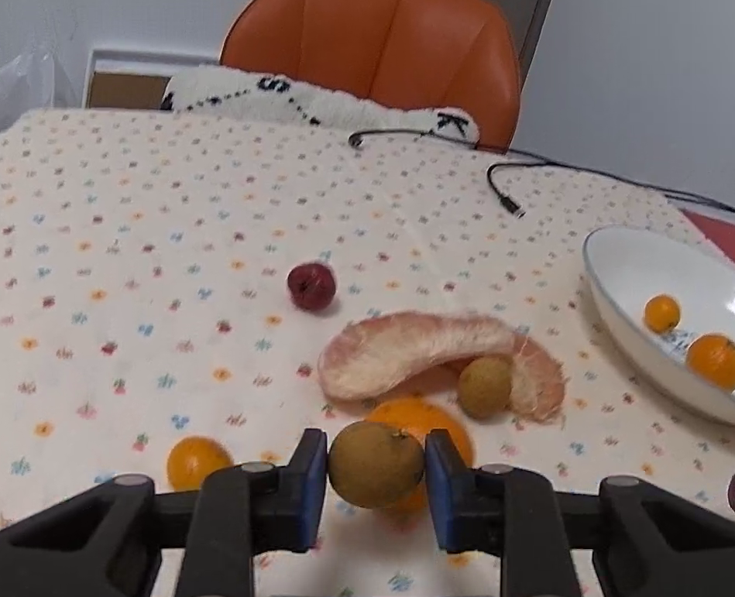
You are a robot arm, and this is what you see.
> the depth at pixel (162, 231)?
32.0 centimetres, roughly.
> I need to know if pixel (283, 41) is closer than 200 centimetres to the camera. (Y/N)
Y
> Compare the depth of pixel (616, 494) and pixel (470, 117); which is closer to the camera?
Pixel (616, 494) is closer.
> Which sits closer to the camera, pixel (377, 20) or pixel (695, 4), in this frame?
Pixel (377, 20), by the look of it.
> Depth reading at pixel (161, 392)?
About 22.1 centimetres.
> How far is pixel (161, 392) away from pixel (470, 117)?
roughly 73.0 centimetres
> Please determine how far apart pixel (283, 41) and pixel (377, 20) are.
They're about 15.9 centimetres apart.
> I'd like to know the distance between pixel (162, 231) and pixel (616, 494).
roughly 29.0 centimetres
